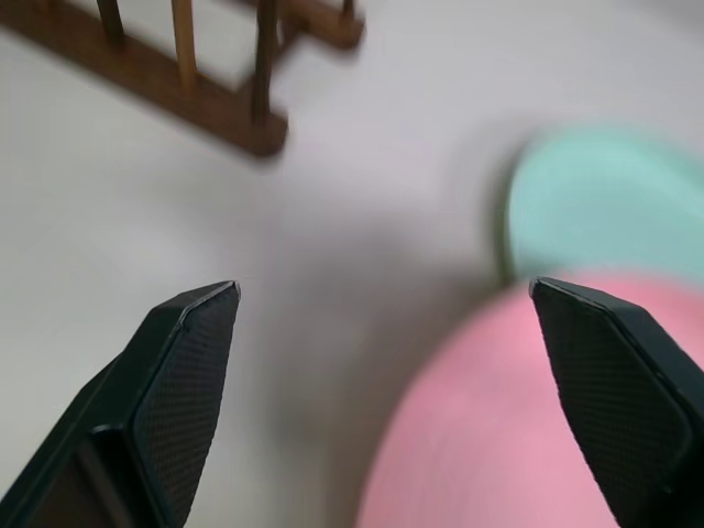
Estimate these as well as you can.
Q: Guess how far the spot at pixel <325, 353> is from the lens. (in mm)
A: 176
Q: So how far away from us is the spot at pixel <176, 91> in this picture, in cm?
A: 20.2
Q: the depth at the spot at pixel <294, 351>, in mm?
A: 174
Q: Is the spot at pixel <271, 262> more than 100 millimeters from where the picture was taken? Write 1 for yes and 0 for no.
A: 1
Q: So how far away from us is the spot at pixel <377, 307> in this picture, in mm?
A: 191
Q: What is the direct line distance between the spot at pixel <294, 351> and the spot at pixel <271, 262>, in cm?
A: 4.1
